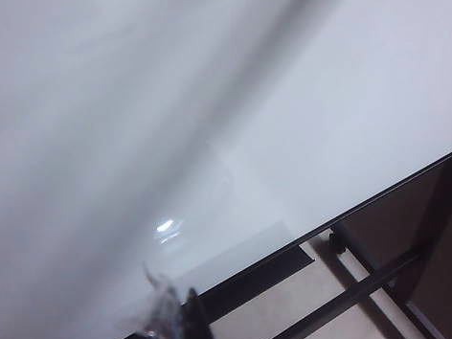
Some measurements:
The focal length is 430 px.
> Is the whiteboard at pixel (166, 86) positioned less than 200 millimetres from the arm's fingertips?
No.
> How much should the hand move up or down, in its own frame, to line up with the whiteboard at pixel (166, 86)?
Down by 49 millimetres.
